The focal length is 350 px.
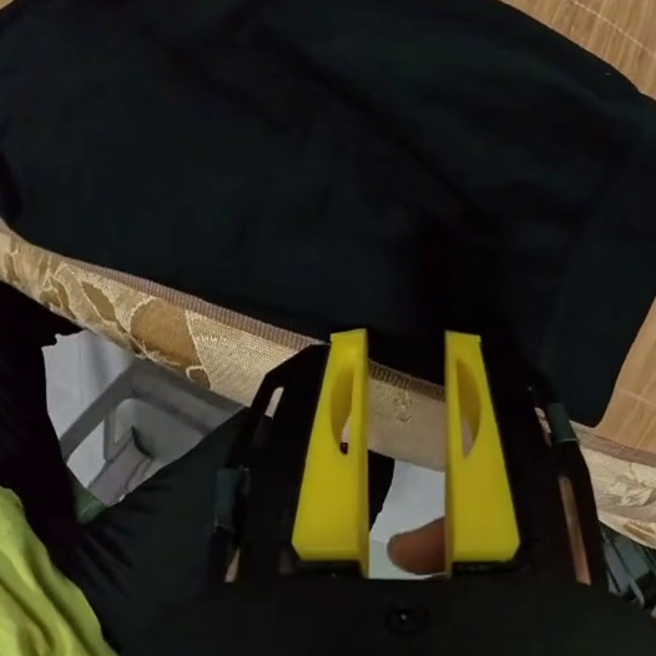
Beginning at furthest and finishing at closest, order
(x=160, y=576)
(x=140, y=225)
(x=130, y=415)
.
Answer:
(x=130, y=415), (x=160, y=576), (x=140, y=225)

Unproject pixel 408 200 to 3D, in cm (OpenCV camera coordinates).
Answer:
(4.1, -7.0, 17.9)

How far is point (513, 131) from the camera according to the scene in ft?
0.510

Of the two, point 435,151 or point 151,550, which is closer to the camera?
point 435,151

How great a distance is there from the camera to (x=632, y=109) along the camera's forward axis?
126mm

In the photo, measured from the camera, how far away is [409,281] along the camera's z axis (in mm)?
191

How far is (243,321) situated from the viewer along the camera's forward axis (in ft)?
0.727

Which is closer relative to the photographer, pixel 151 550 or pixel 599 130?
pixel 599 130

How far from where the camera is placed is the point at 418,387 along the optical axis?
8.37 inches

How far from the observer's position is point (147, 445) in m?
1.107

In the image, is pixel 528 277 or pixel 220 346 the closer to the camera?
pixel 528 277

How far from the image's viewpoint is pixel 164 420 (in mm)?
936

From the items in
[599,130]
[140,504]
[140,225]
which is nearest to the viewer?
[599,130]

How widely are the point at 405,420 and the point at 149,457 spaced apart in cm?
120.7

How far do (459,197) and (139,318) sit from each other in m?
0.229

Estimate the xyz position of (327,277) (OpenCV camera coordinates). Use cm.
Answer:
(-0.1, -2.9, 20.0)

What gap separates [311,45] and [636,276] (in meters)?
0.244

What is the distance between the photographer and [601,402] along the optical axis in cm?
18.5

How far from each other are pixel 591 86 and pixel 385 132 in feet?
0.410

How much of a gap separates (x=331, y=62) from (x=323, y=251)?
0.110m

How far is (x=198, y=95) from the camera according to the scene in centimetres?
18.5

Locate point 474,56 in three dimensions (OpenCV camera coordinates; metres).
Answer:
(0.070, -0.153, 0.147)

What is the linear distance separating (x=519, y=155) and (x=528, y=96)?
0.118ft
